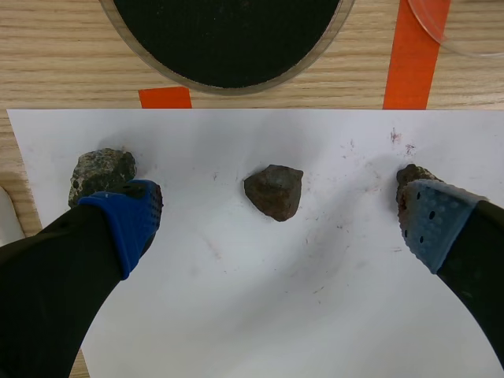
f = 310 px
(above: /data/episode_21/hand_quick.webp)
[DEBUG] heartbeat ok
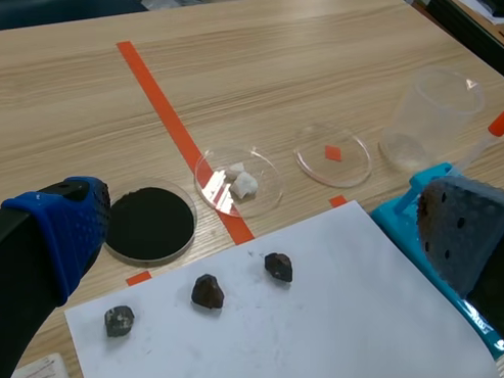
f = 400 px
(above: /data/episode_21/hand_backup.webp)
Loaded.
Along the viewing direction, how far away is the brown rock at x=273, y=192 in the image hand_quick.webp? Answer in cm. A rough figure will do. 13 cm
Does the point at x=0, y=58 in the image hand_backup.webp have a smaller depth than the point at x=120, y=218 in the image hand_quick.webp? Nope
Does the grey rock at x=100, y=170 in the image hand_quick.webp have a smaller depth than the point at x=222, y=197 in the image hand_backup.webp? Yep
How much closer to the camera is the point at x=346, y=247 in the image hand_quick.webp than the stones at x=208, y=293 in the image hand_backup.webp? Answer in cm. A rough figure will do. 15 cm
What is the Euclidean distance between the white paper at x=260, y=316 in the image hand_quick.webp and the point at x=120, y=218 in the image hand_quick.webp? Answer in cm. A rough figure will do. 12 cm
